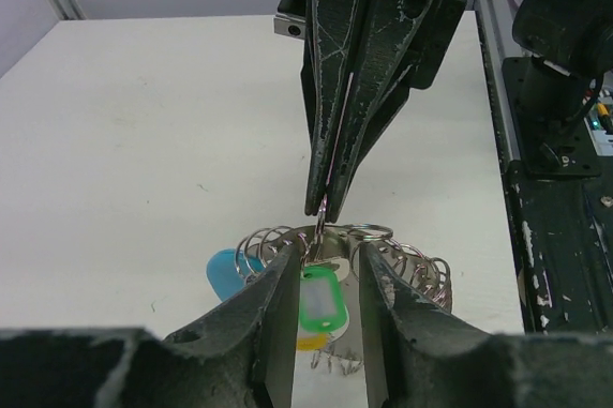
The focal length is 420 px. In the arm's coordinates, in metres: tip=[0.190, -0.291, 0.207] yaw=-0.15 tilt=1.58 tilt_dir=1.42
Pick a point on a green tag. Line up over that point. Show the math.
Green tag: at (322, 303)
Where the gripper would land: (335, 279)
Error right in the picture ≈ -0.008 m
Error up in the picture ≈ -0.003 m
Picture right, in the arm's axes = (cos(yaw), sin(yaw)) = (cos(-0.15), sin(-0.15)) = (0.989, -0.149)
Picture up, in the arm's axes = (-sin(yaw), cos(yaw)) = (0.149, 0.989)
Move = error right × picture right + error up × picture up = -0.008 × (0.989, -0.149) + (-0.003) × (0.149, 0.989) = (-0.008, -0.002) m
Goal = tip + move = (0.190, -0.291) + (-0.008, -0.002) = (0.182, -0.293) m
Distance to move = √((-0.008)² + (-0.002)²) = 0.008 m
Lined up before moving (within 0.02 m)? 0.008 < 0.02, so yes
